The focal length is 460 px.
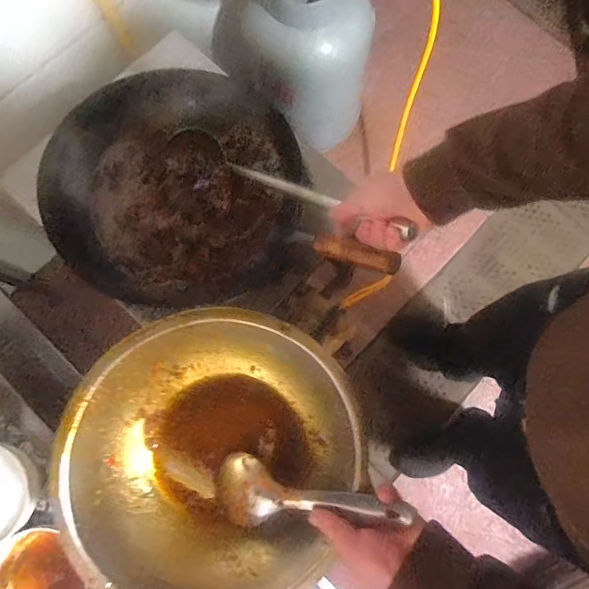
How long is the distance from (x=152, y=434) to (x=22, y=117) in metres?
0.88

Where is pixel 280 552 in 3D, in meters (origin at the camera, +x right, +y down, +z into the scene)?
(-0.013, 0.287, 0.523)

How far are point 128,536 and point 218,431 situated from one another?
133 mm

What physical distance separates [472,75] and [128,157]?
4.311 feet

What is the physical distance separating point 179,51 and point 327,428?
29.22 inches

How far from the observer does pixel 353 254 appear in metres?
0.61

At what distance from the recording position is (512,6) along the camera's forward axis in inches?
62.45

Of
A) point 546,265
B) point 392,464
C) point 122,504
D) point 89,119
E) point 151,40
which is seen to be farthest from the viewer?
point 546,265

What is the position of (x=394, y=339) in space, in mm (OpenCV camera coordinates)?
(316, 137, 1411)

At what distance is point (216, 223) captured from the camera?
0.73 m

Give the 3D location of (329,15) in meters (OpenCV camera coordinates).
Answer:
(0.082, -0.630, 1.015)

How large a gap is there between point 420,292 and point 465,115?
69.6 cm

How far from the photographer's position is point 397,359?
1.40 metres

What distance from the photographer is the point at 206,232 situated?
0.73 metres

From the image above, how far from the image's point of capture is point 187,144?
75.7cm

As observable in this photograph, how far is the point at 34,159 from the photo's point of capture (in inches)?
33.97

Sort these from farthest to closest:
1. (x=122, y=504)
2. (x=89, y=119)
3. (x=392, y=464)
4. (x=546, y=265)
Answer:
(x=546, y=265)
(x=392, y=464)
(x=89, y=119)
(x=122, y=504)

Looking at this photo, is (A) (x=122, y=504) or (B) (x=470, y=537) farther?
(B) (x=470, y=537)

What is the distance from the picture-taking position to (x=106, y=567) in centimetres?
46.3

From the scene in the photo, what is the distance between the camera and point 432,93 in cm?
155.9

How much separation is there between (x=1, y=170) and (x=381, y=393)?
1.13m

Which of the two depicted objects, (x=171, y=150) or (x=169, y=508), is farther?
(x=171, y=150)
